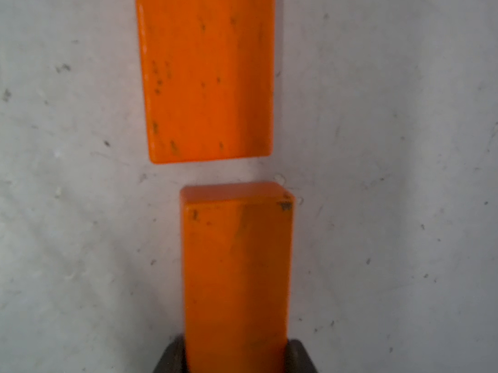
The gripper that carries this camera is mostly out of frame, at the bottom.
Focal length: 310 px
Are the gripper fingertips closer than 7 cm to the orange block seen at [238, 216]? -> yes
